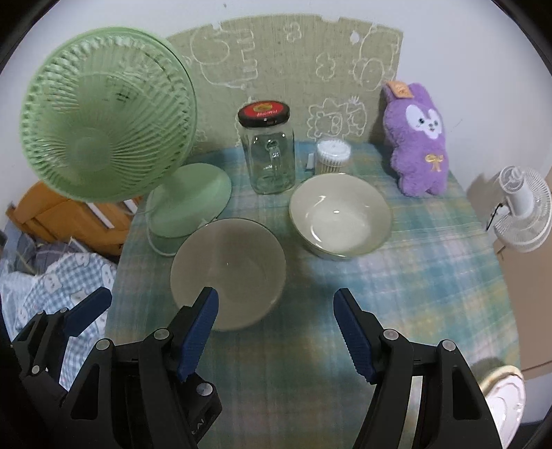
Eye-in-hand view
**Question:** Give the pixel coordinates of a plaid tablecloth.
**Answer:** (x=433, y=277)

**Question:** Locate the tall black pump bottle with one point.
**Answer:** Not visible.

**Question:** Can you tell how far the spot at pixel (x=310, y=305) is from the camera?
**Answer:** 245mm.

**Question:** camera to the spot at pixel (x=373, y=190) distance pls
**Answer:** 256mm.

